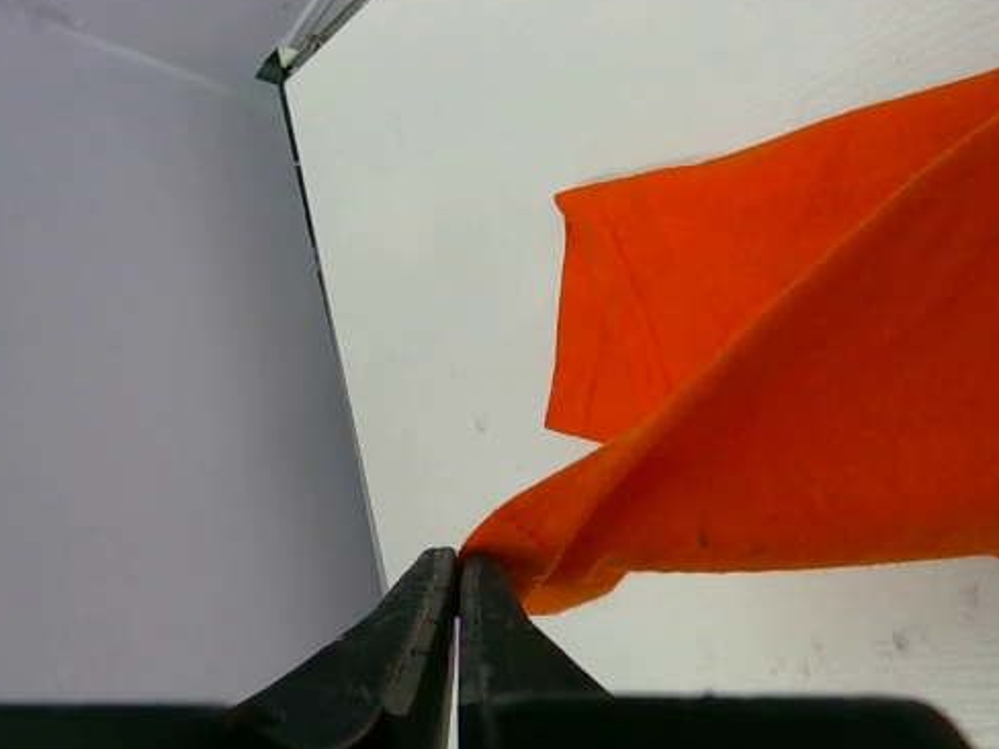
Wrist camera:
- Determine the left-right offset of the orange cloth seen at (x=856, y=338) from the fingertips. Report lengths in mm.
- Roughly 112 millimeters to the right for the orange cloth seen at (x=856, y=338).
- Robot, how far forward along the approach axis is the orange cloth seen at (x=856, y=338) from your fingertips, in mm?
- 96 millimeters in the pointing direction.
